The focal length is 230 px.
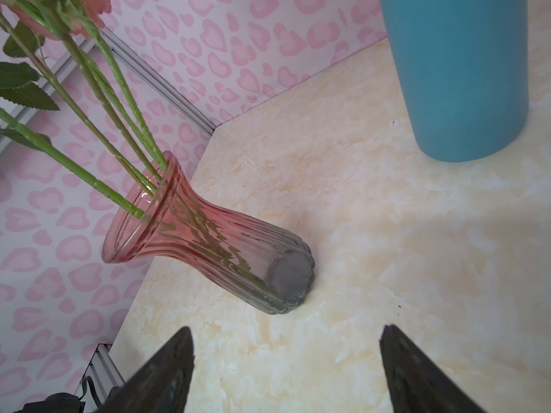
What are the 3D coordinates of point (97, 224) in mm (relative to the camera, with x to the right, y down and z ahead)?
(-503, 49, 679)

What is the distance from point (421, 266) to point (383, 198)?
0.300 feet

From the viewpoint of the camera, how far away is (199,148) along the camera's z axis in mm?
903

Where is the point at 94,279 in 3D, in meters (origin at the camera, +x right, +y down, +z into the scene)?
(-0.504, 0.191, 0.669)

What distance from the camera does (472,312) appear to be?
18.7 centimetres

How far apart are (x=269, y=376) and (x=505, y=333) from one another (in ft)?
0.794

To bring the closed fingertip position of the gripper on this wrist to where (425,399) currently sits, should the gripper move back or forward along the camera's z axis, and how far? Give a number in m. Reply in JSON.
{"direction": "back", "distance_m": 0.031}

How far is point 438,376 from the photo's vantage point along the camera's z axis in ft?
0.212

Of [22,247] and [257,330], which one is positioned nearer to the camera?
[257,330]

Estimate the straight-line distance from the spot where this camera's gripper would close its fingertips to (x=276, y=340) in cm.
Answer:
23.6

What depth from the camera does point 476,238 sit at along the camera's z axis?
0.682ft

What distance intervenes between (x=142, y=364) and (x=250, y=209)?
1.207ft

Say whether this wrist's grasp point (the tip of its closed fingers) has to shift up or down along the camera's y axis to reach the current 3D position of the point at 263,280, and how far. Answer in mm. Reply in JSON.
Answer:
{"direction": "down", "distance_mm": 27}

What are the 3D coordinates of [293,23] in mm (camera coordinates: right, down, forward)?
(41, -375, 505)

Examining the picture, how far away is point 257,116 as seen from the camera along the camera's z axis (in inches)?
26.21

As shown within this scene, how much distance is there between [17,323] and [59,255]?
0.513 feet

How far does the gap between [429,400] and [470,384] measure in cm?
17.3

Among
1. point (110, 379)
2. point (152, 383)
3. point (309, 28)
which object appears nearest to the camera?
point (152, 383)

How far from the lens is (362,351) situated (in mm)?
230

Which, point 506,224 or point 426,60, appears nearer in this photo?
point 426,60

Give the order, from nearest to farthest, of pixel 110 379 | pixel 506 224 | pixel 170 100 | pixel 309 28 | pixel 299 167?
pixel 506 224
pixel 299 167
pixel 309 28
pixel 110 379
pixel 170 100

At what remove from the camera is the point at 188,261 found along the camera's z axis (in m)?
0.218

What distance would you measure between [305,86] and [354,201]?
0.358 metres

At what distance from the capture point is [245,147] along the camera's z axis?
2.032 ft

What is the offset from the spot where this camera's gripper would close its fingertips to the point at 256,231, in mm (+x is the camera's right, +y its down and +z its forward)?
(-23, -25, 160)

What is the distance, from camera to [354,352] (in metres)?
0.234

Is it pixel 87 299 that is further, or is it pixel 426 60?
pixel 87 299
